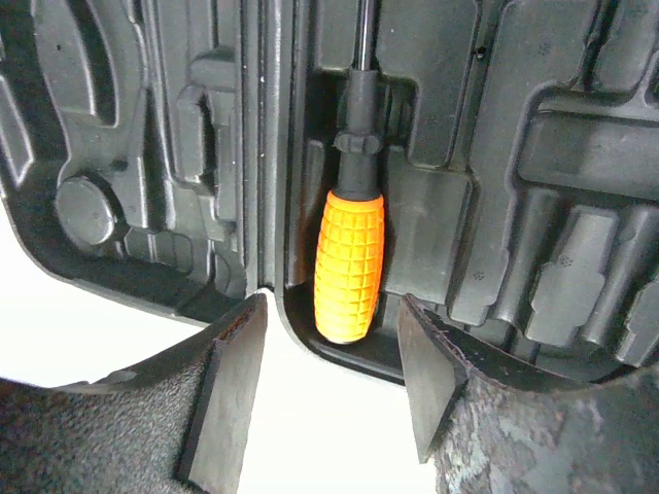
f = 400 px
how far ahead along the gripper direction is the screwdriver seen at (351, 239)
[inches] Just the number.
0.6
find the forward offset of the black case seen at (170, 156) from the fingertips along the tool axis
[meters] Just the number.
0.070
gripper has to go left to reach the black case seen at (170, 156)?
Yes.
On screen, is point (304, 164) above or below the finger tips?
Above.
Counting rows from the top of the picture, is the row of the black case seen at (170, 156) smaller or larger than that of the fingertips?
Smaller.
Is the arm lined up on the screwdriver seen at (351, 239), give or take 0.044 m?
Yes.
